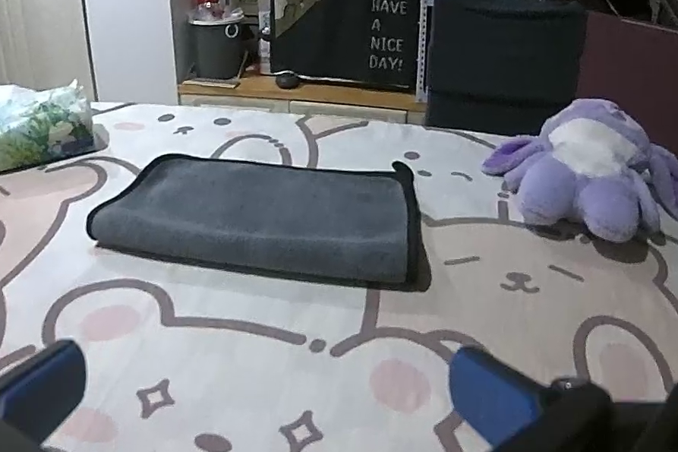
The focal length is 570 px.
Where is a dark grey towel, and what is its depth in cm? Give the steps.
Position in the image: (207, 212)
Opposite edges: (91, 212), (419, 224)
Size in the image = √((419 - 91)² + (224 - 212)²) = 328 px
True size ≈ 31.3 cm
Depth = focal length × true size / size in the image = 570 × 31.3 / 328 = 54.4 cm
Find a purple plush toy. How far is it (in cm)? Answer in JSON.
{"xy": [591, 167], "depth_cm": 50.7}
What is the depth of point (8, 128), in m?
0.646
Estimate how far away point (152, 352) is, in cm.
41.2
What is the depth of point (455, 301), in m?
0.450
